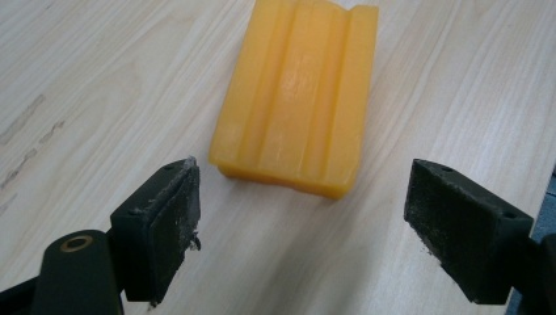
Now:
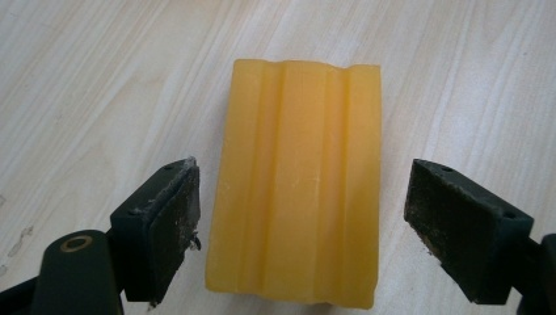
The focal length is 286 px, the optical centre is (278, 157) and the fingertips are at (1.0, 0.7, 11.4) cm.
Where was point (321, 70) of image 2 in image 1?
[329, 7]
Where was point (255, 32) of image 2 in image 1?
out of view
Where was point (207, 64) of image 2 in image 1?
[234, 10]
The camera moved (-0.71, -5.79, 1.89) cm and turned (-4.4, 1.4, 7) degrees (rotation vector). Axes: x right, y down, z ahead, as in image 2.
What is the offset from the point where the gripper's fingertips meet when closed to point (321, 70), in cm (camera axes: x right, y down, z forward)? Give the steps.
Match in image 1: (329, 7)
Lens distortion: small
Corrected for the turn = (329, 7) rotated by (4.4, -1.4, -7) degrees = (303, -27)
Shift in y = -27 - 70 = -97 px
Pixels from centre = -27 - 157 = -184 px
Depth = (focal length · move down - pixels from centre · move ahead) / shift = (286 · (-5.79) - (-184) · 1.89) / (-97) = (-1655.94 - (-347.76)) / (-97) = -1308.18 / (-97) = 13.5 cm
Right of the camera = (x - centre x) · depth / focal length = (321 - 278) · 13.5 / 286 = 2.0 cm
Down from the camera = (y - centre y) · depth / focal length = (70 - 157) · 13.5 / 286 = -4.1 cm
From the fingertips = (right, down, depth) - fingertips = (2.0, -4.1, 13.5) - (1.0, 0.7, 11.4) = (1.0, -4.8, 2.1) cm
Is that point where the fingertips would close? no
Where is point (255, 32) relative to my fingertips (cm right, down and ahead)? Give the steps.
Match in image 1: out of view, so can't triangulate
Depth ≈ 17.6 cm
Right of the camera = (x - centre x) · depth / focal length = (255 - 278) · 17.6 / 286 = -1.4 cm
Down from the camera = (y - centre y) · depth / focal length = (32 - 157) · 17.6 / 286 = -7.7 cm
From the fingertips = (right, down, depth) - fingertips = (-1.4, -7.7, 17.6) - (1.0, 0.7, 11.4) = (-2.4, -8.4, 6.2) cm
Is that point where the fingertips would close? no
